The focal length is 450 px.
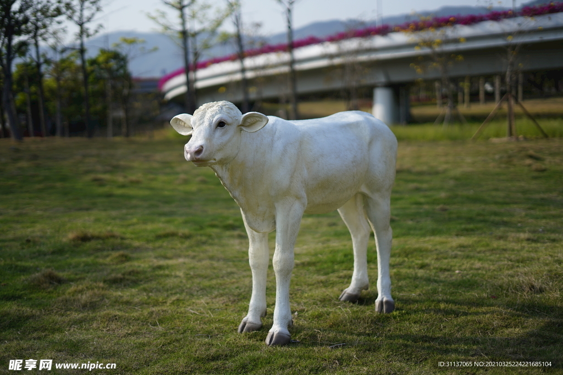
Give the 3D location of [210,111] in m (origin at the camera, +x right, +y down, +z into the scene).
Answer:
(-0.58, -0.61, 3.67)

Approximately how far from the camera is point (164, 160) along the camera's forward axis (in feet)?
51.6

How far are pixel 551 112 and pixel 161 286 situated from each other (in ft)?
54.1

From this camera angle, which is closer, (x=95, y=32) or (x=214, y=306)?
(x=214, y=306)

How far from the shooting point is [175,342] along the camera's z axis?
408cm

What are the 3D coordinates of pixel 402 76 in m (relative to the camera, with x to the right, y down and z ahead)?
(5.96, -5.46, 22.31)

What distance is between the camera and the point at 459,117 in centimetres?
2070

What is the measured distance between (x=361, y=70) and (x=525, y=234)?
1655 cm

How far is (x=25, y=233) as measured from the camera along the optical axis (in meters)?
7.26

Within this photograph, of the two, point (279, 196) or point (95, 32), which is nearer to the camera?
point (279, 196)

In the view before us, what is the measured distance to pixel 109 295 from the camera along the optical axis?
201 inches

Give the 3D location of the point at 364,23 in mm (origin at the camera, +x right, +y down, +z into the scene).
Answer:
(4355, -8623, 23875)

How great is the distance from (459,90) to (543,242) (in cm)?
1821

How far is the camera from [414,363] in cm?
360

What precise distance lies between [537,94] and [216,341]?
1850 cm

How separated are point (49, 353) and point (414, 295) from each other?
3.61 metres

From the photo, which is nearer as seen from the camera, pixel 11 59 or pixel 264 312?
pixel 264 312

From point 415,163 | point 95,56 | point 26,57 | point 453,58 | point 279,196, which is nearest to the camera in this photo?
point 279,196

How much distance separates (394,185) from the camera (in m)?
11.2

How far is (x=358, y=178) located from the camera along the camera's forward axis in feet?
14.9

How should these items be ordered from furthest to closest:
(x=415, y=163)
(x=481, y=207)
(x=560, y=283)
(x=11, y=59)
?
1. (x=11, y=59)
2. (x=415, y=163)
3. (x=481, y=207)
4. (x=560, y=283)

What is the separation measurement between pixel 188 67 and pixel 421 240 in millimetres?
18503

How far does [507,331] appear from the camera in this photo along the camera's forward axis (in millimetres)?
4004
